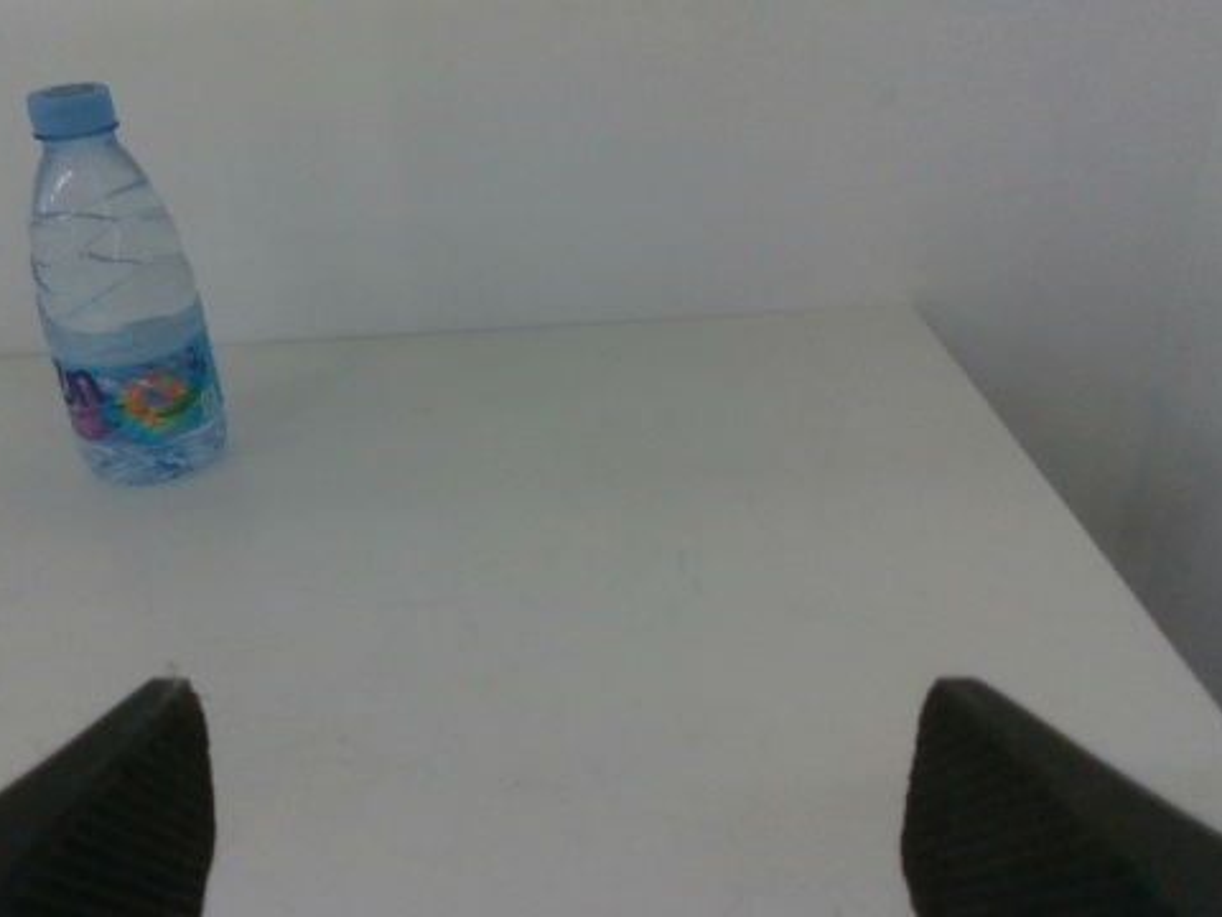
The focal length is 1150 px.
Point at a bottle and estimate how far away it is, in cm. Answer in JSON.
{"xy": [118, 296], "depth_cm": 47.7}
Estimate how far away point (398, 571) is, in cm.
44.9
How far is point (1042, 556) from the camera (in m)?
0.431
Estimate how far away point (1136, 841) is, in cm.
8.4
